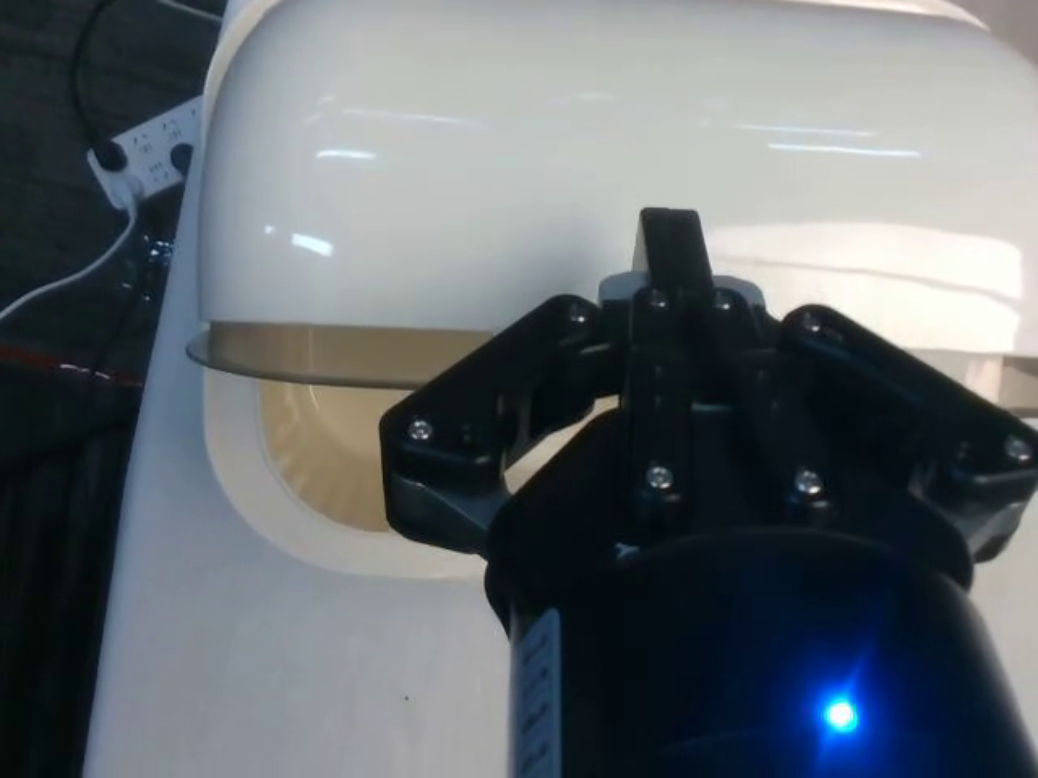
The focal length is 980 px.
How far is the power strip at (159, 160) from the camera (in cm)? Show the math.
Physical size ≈ 8.6 cm
Endpoints: (141, 125), (172, 186)
Apparent size = √((172 − 141)² + (186 − 125)²) = 68 px
Distance from the camera = focal length × physical size / apparent size = 980 × 8.6 / 68 = 123.9 cm
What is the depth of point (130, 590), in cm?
58.2
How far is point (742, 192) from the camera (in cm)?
31.2
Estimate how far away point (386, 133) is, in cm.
30.3
